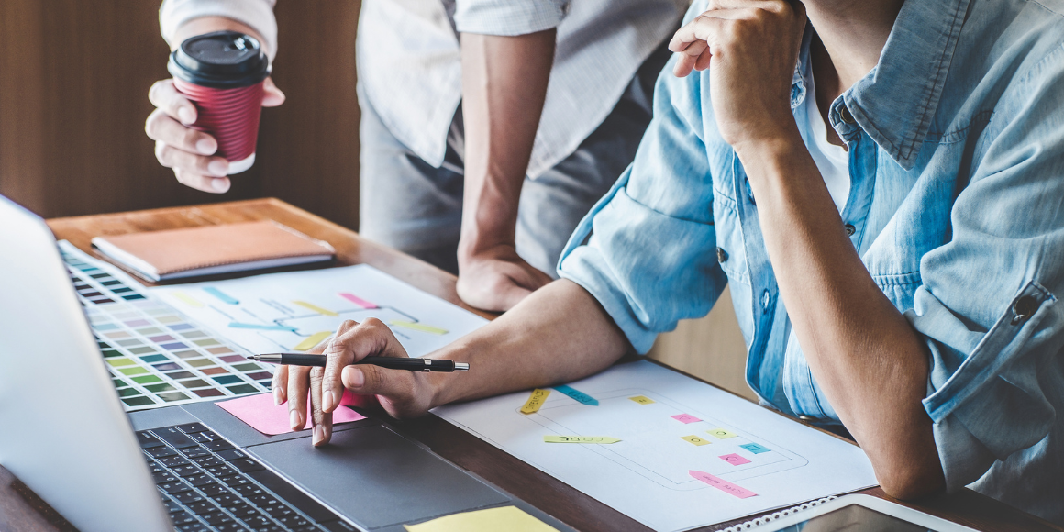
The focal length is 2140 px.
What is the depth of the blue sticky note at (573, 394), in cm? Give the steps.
Edges: (558, 385), (597, 405)
Physical size: about 3.3 cm
Size in pixels = sqrt((597 - 558)^2 + (405 - 385)^2) = 44 px
Depth = focal length * physical size / size in pixels = 2140 * 3.3 / 44 = 160.5 cm
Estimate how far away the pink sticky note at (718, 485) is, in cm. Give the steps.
Edges: (689, 470), (752, 496)
Physical size: about 4.5 cm
Size in pixels = sqrt((752 - 689)^2 + (496 - 470)^2) = 68 px
Depth = focal length * physical size / size in pixels = 2140 * 4.5 / 68 = 141.6 cm
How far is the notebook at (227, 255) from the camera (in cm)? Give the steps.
Edges: (116, 261), (323, 241)
Physical size: about 18.2 cm
Size in pixels = sqrt((323 - 116)^2 + (261 - 241)^2) = 208 px
Depth = focal length * physical size / size in pixels = 2140 * 18.2 / 208 = 187.2 cm
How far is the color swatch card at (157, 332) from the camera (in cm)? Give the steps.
Edges: (59, 245), (270, 382)
Physical size: about 18.8 cm
Size in pixels = sqrt((270 - 59)^2 + (382 - 245)^2) = 252 px
Depth = focal length * physical size / size in pixels = 2140 * 18.8 / 252 = 159.7 cm
